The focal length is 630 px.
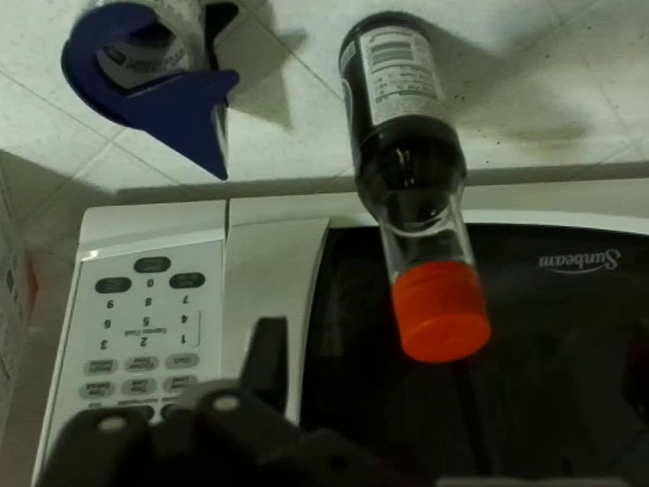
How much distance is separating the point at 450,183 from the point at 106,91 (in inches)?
5.80

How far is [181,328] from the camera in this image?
12.50 inches

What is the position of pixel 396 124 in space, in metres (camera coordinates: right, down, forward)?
(0.030, -0.049, 0.263)

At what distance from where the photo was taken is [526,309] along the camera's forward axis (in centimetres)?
33.8

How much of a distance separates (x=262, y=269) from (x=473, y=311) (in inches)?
5.63

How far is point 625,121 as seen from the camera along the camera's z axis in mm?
386

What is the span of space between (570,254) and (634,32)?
122 millimetres

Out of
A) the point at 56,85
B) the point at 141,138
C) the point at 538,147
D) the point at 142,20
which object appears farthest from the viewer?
the point at 538,147

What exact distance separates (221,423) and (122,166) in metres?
0.30

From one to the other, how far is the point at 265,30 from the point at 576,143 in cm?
20.7

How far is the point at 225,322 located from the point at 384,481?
224 millimetres

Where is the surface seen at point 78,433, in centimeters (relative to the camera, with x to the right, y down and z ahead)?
(-4.1, 3.1, 10.4)

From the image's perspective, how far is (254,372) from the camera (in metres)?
0.13

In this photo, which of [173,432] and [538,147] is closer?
[173,432]

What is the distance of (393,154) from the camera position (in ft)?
0.85

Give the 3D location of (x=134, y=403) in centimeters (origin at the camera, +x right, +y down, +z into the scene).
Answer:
(-8.8, 7.4, 29.1)

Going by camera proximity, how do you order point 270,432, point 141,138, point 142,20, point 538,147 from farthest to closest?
point 538,147
point 141,138
point 142,20
point 270,432

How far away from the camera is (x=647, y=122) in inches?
15.27

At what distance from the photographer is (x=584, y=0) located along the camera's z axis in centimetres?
32.2

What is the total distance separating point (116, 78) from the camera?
27.7 cm

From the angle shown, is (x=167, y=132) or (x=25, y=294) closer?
(x=167, y=132)

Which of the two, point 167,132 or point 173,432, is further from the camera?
point 167,132

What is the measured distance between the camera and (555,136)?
39.0 centimetres
